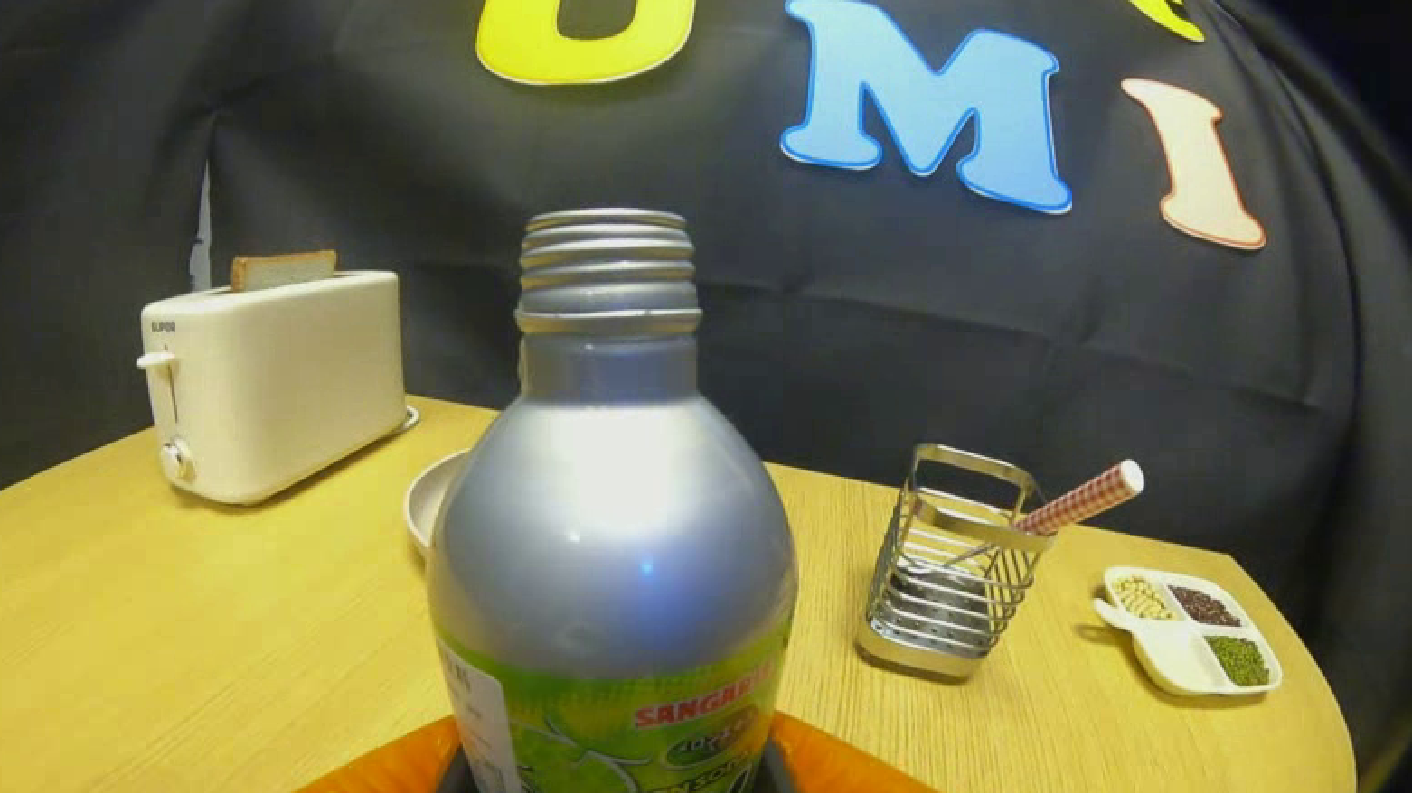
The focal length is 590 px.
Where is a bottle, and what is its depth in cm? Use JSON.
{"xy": [610, 569], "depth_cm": 7.5}
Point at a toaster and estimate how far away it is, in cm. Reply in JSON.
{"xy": [275, 380], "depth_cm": 35.9}
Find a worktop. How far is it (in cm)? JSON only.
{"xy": [141, 643], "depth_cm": 21.7}
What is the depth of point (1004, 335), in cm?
49.2
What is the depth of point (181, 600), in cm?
25.5
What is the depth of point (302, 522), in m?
0.347
